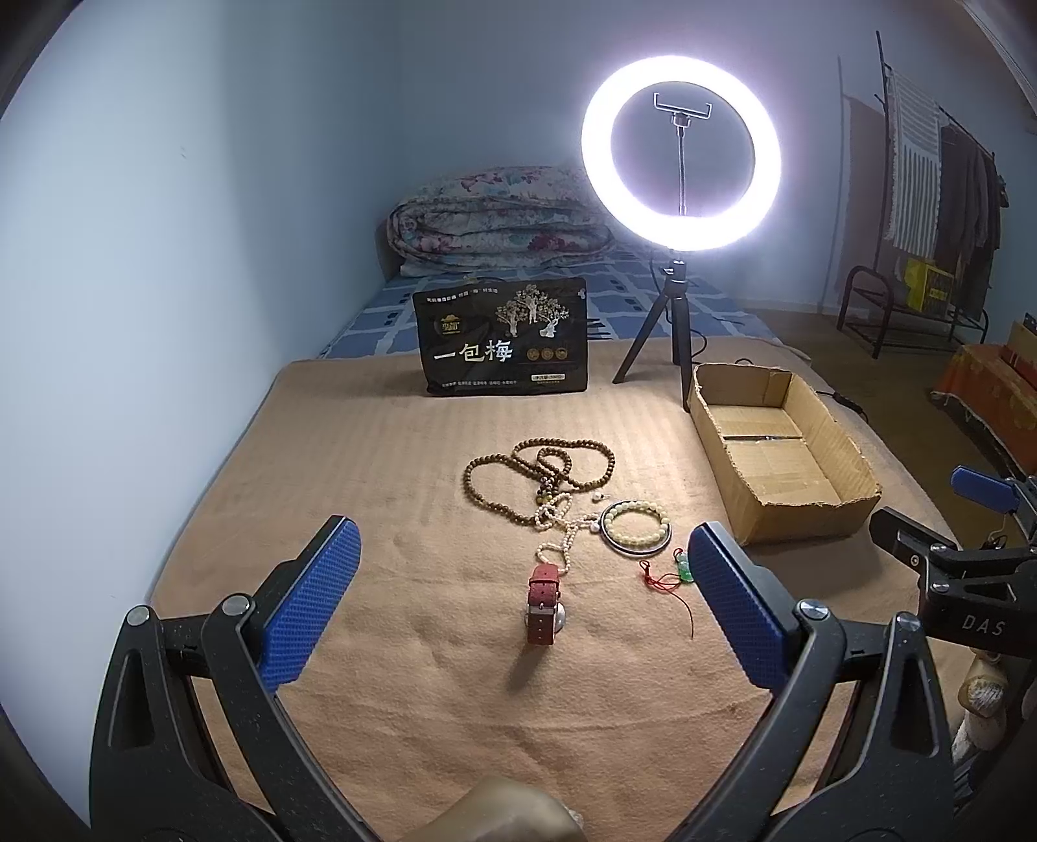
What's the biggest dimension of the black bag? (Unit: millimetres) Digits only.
232
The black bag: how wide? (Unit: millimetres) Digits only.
159
